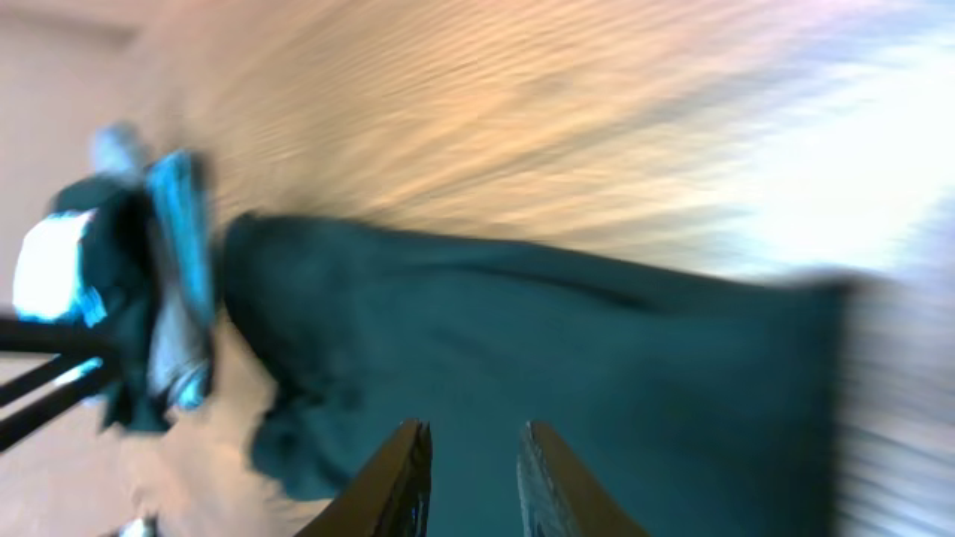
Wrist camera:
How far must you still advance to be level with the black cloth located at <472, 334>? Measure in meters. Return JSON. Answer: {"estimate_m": 0.124}
